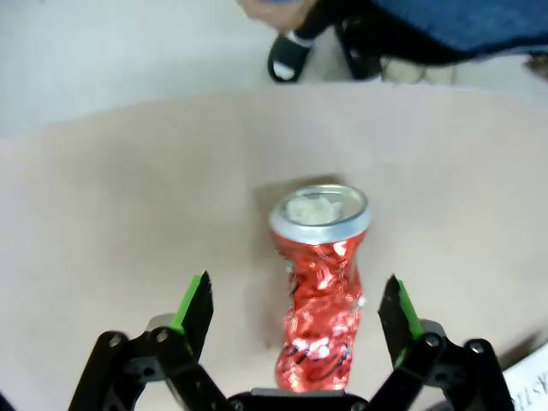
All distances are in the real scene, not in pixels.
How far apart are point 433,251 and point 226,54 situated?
0.846 m

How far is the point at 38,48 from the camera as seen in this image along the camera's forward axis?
72.0cm

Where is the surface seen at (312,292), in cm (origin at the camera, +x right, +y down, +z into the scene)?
(1.9, 4.0, 14.8)

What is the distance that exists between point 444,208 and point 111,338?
0.683 feet

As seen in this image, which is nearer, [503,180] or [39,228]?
[39,228]

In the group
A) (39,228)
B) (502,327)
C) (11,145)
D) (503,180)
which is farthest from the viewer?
(502,327)

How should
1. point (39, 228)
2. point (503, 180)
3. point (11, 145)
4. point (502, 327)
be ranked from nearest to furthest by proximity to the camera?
point (11, 145) < point (39, 228) < point (503, 180) < point (502, 327)

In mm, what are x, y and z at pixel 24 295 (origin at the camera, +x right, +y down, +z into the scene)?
(-188, 65, 173)

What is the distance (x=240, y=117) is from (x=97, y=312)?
0.163m

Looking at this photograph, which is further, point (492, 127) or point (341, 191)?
point (492, 127)

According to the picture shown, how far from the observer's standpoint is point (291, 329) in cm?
16.0

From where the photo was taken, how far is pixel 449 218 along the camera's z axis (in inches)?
7.77

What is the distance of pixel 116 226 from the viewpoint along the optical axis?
0.166 meters

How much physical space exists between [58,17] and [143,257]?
107.6 centimetres

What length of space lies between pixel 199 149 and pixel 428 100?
139mm

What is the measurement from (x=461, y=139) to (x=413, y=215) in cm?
6.3

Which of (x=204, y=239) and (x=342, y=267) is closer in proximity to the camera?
(x=342, y=267)

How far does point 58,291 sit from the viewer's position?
175 millimetres

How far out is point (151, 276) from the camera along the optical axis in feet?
0.592

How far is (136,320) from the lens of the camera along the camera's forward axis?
0.191 meters

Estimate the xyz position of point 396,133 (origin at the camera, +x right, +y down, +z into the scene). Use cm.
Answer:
(7.3, -4.6, 17.1)

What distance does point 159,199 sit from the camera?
165mm

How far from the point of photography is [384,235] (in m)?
0.193
